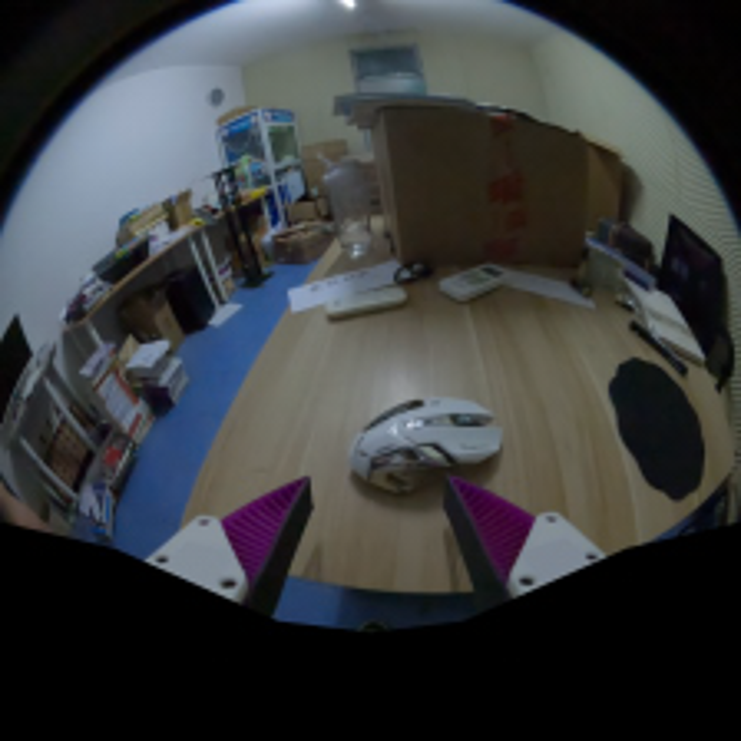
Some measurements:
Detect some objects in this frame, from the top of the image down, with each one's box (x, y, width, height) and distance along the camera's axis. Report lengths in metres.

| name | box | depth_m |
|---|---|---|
| large cardboard box | [364, 103, 258, 165] | 0.396 |
| large cardboard box | [301, 139, 46, 59] | 2.559 |
| large cardboard box | [347, 155, 37, 60] | 0.767 |
| clear plastic bottle | [324, 159, 46, 99] | 0.487 |
| large cardboard box | [162, 189, 33, 43] | 1.684 |
| large cardboard box | [288, 198, 33, 27] | 2.830 |
| large cardboard box | [271, 225, 63, 40] | 2.490 |
| white paper sheet | [288, 261, 112, 53] | 0.486 |
| white calculator | [440, 265, 66, 36] | 0.422 |
| white paper sheet | [496, 265, 99, 43] | 0.418 |
| white remote control | [324, 288, 83, 30] | 0.419 |
| large cardboard box | [119, 288, 66, 63] | 1.503 |
| white computer mouse | [351, 397, 152, 96] | 0.210 |

